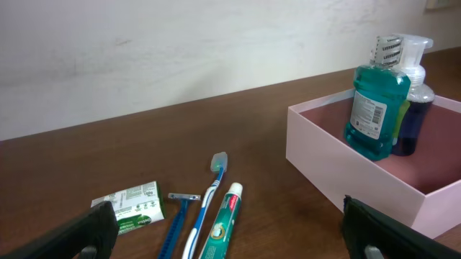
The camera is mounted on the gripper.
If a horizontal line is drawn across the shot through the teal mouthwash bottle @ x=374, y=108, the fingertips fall below it.
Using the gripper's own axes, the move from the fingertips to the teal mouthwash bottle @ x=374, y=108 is 200 mm right, 42 mm down and 232 mm forward.
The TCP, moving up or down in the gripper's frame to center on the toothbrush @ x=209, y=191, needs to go 144 mm down.
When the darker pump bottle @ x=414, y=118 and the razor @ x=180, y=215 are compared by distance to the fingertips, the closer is the razor.
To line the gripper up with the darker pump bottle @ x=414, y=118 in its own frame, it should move 258 mm right and 56 mm down.
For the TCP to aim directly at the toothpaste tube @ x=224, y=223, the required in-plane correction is 7 mm left and 140 mm down.
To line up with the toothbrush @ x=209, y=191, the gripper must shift left.
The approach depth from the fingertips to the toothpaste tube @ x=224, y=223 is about 121 mm.
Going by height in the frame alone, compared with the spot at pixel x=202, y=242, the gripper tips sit higher.
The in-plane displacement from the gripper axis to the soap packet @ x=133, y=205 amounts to 121 mm left and 140 mm down.
